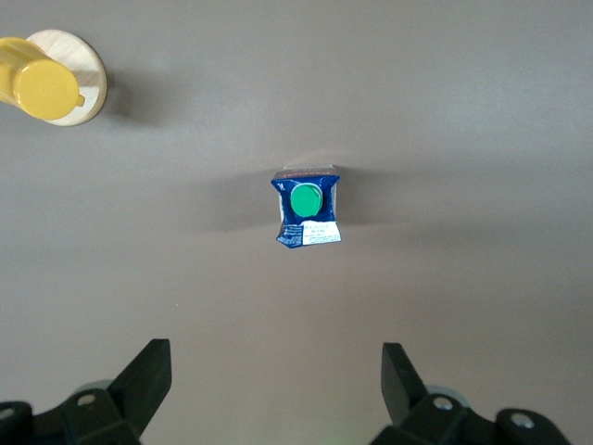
**Question:** What's the z-distance of the spot at pixel (475, 372) from the camera? In millimeters, please.
**Answer:** 623

**Question:** In this picture, how far from the camera is the spot at pixel (283, 362)? In millimeters, please.
**Answer:** 629

**Question:** For the spot at pixel (60, 336) and the spot at pixel (535, 55), which is farther from the camera?
**Answer:** spot at pixel (60, 336)

**Question:** What's the straight distance from the spot at pixel (60, 336) over to the spot at pixel (283, 362)? In millimeters, please.
**Answer:** 395

**Question:** For this image, determine the depth of the spot at pixel (330, 47). In millimeters, please.
**Answer:** 510

**Question:** What is the distance between the camera and the spot at pixel (218, 69)? In millimeters, please.
**Answer:** 520

**Question:** How much distance separates the camera from the spot at pixel (150, 42)? In millimeters, please.
**Answer:** 514

**Question:** Say how far the spot at pixel (535, 55) is from the spot at pixel (150, 42). In millimeters, please.
**Answer:** 549

